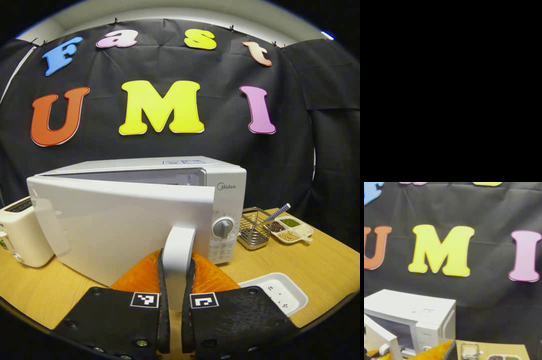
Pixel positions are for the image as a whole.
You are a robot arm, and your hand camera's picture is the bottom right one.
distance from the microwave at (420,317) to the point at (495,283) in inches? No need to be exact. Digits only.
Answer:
18
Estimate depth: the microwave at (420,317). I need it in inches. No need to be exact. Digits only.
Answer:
22
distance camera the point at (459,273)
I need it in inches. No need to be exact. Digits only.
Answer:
35
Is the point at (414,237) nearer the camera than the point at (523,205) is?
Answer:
no
